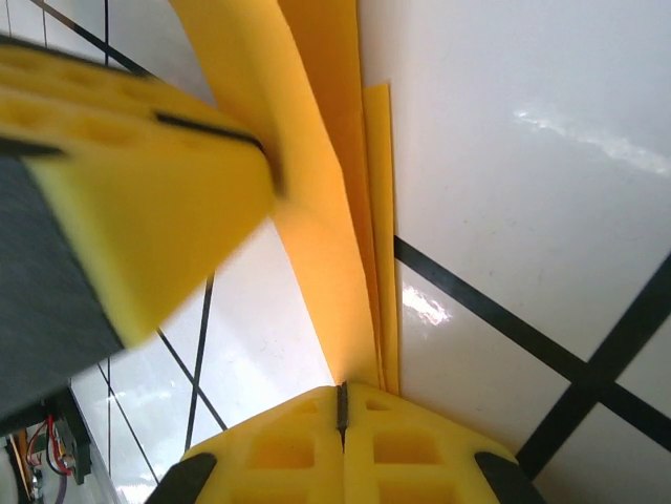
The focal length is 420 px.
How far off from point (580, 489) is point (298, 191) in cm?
7.2

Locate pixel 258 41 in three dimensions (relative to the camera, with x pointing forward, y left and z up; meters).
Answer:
(0.080, 0.015, 0.042)

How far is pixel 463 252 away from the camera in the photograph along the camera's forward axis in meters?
0.070

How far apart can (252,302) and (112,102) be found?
2.48 inches

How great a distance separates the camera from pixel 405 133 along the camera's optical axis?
0.074 m

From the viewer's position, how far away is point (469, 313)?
71 millimetres

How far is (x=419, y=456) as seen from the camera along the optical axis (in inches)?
2.81

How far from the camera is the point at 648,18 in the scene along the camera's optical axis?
1.87 inches

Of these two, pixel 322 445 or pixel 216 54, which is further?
pixel 216 54

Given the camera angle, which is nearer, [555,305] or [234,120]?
[555,305]

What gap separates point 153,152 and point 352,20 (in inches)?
1.64

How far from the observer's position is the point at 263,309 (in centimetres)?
11.7

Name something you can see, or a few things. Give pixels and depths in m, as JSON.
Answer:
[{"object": "stacked paper layers", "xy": [325, 210], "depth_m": 0.084}]

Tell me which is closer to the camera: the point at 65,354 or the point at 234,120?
the point at 65,354

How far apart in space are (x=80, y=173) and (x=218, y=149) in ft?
0.079

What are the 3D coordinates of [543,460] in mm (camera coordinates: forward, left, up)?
(66, -33, -33)

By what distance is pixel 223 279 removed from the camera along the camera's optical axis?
0.431ft

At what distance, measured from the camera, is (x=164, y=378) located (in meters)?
0.189
